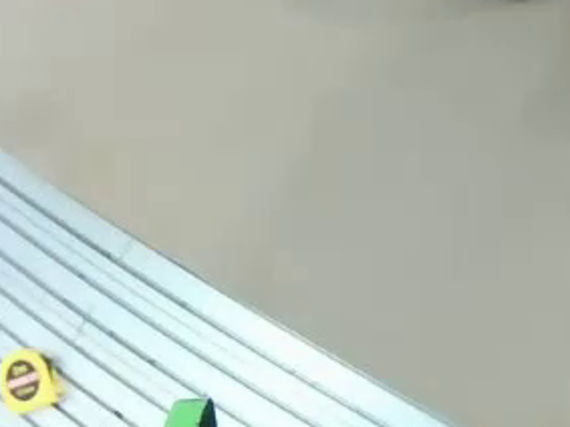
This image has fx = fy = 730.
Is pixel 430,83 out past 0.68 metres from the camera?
No
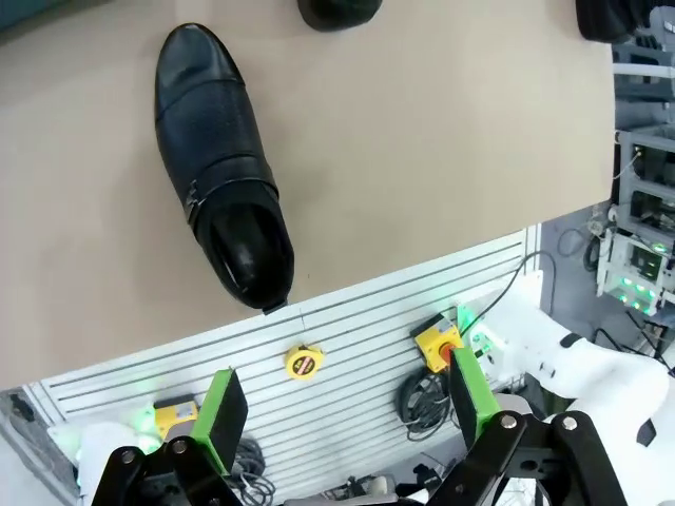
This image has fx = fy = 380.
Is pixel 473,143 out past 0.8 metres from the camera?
No
